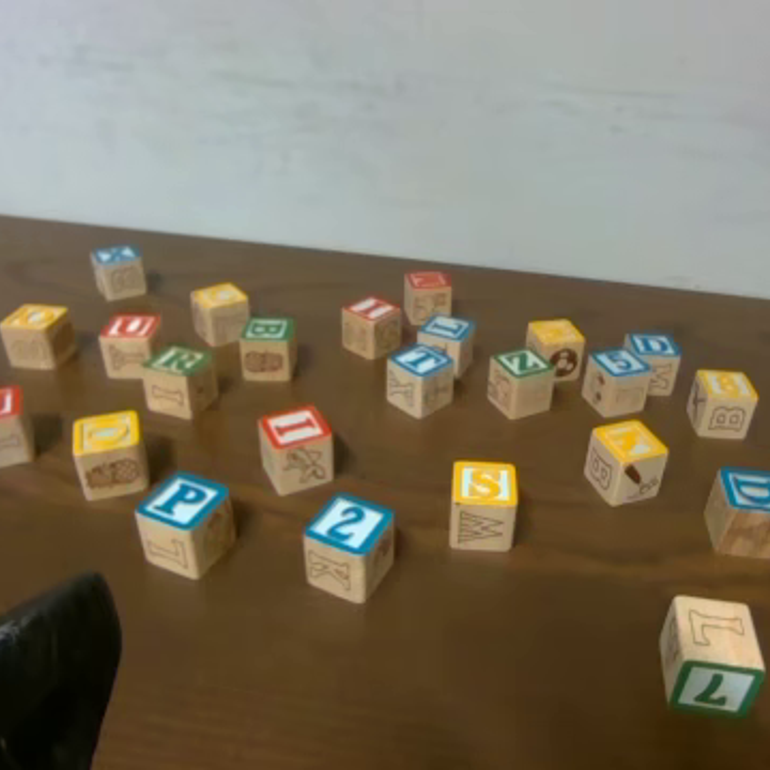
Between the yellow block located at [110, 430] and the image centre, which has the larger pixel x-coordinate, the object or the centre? The centre
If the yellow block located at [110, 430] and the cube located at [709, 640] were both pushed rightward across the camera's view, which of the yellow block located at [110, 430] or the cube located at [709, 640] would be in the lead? The cube
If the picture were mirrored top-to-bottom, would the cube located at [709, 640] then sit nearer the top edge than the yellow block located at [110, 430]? Yes
